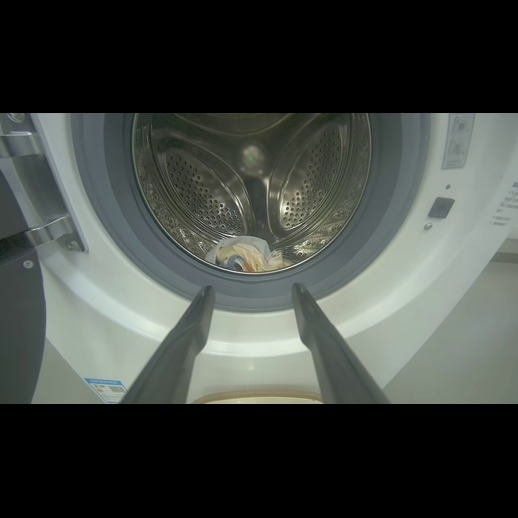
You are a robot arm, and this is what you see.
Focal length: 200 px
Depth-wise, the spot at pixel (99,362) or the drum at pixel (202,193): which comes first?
spot at pixel (99,362)
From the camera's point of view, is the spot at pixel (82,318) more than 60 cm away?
No
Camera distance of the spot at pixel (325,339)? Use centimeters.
7.3
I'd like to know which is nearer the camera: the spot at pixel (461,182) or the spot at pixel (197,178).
spot at pixel (461,182)
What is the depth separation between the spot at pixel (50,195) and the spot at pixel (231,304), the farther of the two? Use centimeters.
10.0
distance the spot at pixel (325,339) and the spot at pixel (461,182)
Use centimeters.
25.2
